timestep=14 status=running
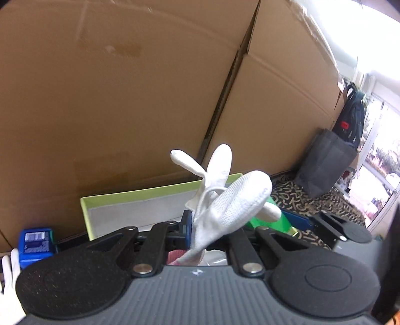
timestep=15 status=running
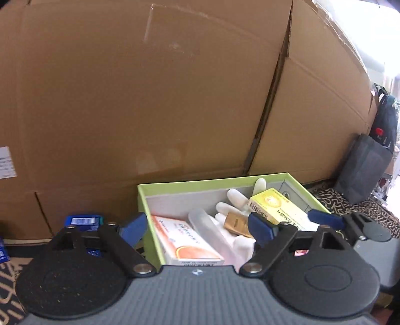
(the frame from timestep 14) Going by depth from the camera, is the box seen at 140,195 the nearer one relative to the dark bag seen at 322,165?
Yes
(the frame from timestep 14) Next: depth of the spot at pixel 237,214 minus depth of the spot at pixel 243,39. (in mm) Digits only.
-120
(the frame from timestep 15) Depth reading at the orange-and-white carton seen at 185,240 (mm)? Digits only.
202
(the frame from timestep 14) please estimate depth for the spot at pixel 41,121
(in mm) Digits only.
122
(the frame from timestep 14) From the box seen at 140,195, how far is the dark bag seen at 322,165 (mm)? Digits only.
617
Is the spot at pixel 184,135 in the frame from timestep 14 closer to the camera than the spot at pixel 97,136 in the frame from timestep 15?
No
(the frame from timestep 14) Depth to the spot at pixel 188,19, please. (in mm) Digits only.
147
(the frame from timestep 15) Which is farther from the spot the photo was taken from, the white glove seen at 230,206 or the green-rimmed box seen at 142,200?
white glove
